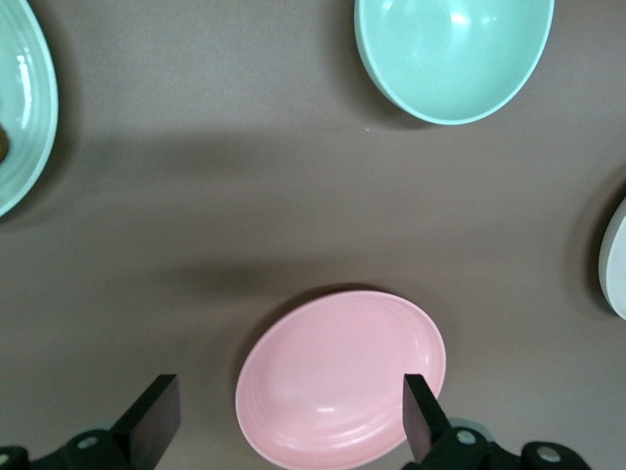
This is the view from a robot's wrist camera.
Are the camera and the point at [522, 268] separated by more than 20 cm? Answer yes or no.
Yes
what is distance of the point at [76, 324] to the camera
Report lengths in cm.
Roughly 28.5 cm
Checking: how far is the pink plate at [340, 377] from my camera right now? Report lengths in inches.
Roughly 14.3 in
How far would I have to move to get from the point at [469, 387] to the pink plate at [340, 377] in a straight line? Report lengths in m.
Roughly 0.158 m
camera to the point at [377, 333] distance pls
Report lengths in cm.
Roughly 35.3 cm
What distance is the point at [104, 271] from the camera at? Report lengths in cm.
Roughly 27.8 cm
